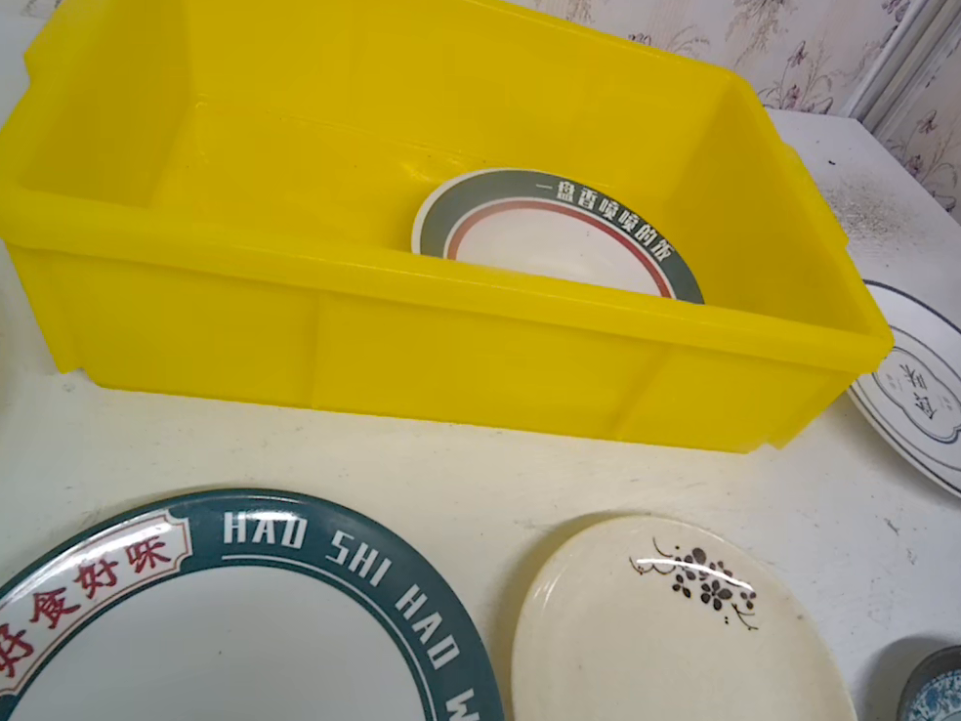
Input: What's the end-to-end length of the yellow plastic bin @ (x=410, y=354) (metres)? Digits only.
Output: 0.355
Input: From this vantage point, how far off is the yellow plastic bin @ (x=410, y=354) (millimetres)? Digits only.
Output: 276
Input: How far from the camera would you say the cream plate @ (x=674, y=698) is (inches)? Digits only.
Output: 10.8
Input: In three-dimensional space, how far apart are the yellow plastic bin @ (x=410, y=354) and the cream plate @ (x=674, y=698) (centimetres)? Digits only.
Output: 17.4
